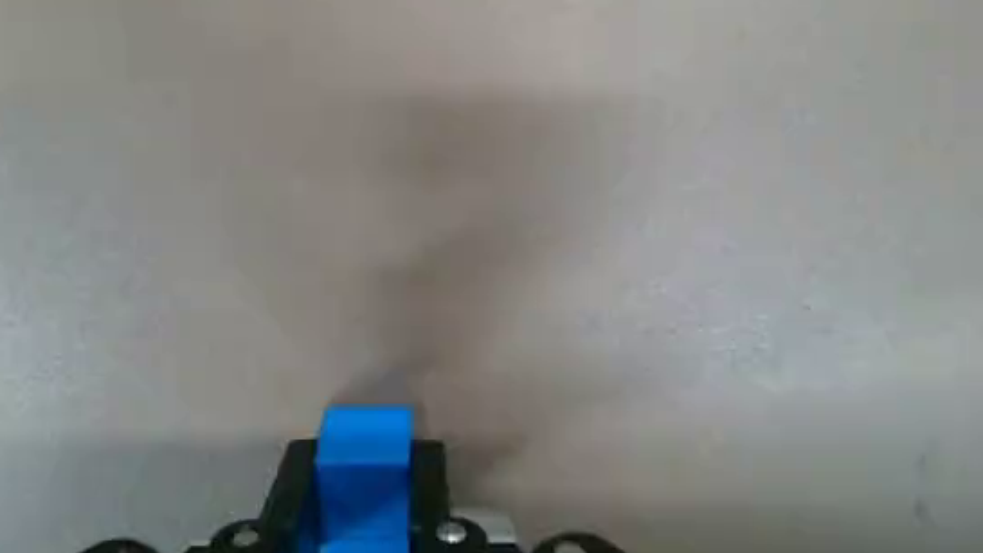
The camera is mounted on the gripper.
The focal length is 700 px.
<question>Estimate depth: the blue cube at (366, 485). I need it in inches.</question>
<answer>5.2 inches.</answer>
